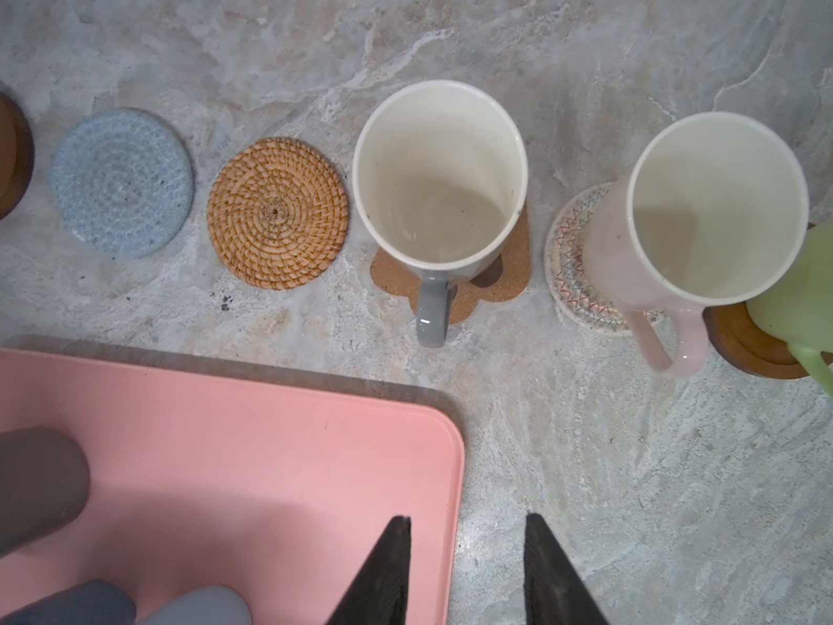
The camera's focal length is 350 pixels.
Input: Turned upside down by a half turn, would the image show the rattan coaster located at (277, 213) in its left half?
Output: no
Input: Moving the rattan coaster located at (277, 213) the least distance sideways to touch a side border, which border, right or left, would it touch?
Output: left
